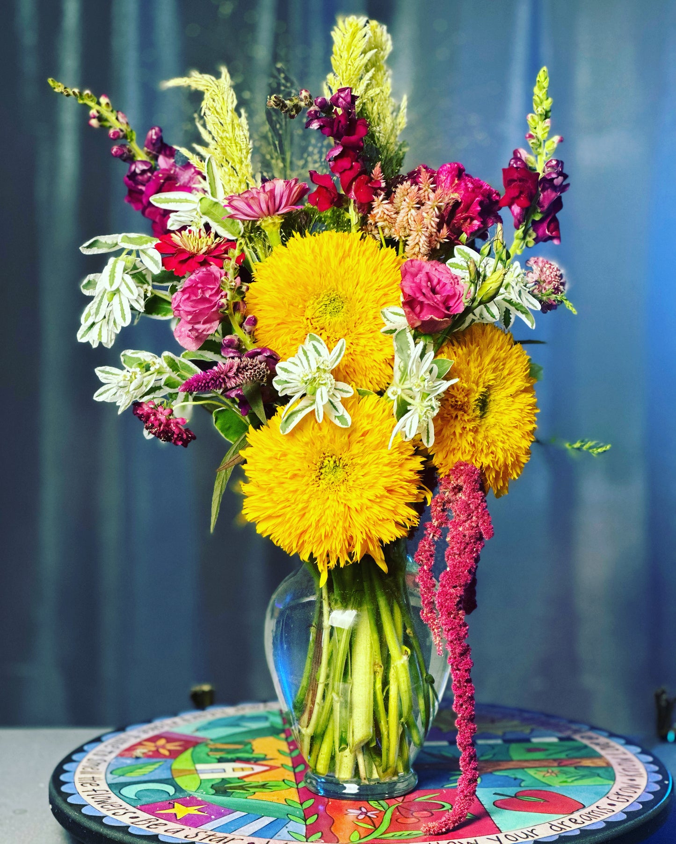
quick q: the spot at (345, 38) under 180 cm from the cam? Write 1 for yes and 0 for no.

1

The hanging pink amaranthus at (453, 610) is how far from the green flower stem at (378, 668)?

9.4 cm or so.

the depth at the glass vase?

108.0 cm.

Give me the depth of the green flower stem at (378, 668).

Roughly 108.1 cm.

